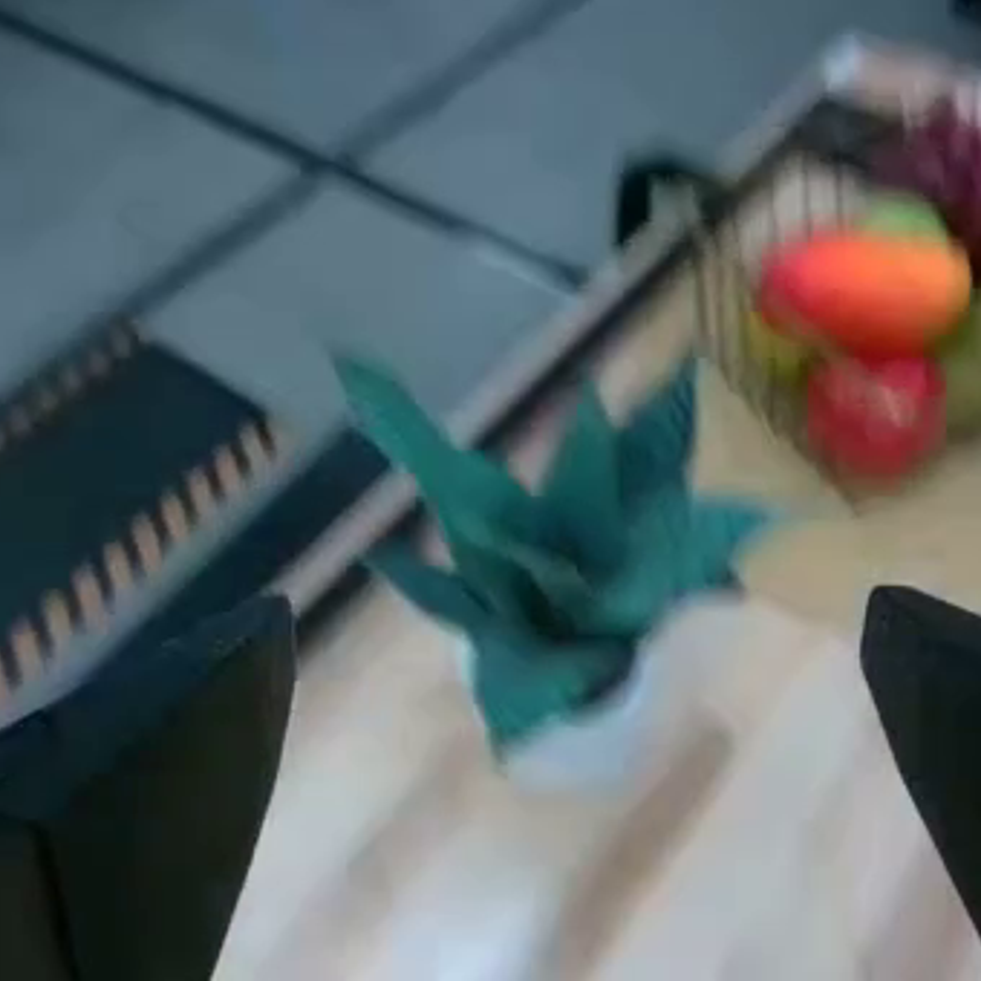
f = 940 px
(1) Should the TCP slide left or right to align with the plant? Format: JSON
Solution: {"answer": "right"}
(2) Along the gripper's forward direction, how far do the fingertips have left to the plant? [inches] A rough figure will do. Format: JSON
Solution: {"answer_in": 10}
